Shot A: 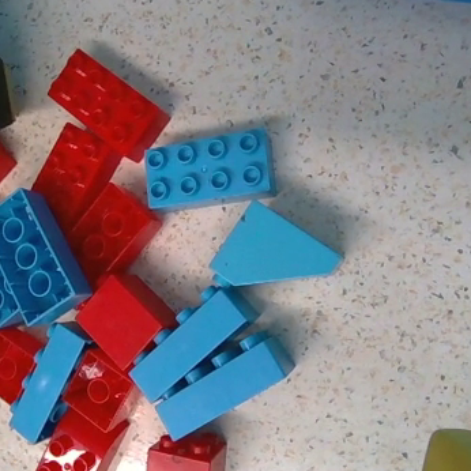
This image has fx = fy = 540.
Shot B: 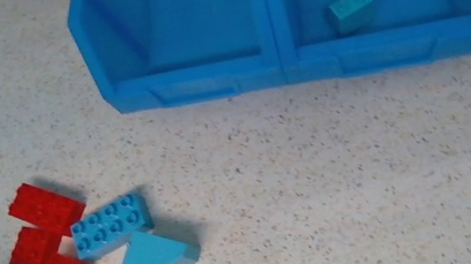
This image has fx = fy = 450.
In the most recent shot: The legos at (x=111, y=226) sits 36.9 cm from the camera.
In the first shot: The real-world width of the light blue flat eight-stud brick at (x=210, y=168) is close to 3.4 cm.
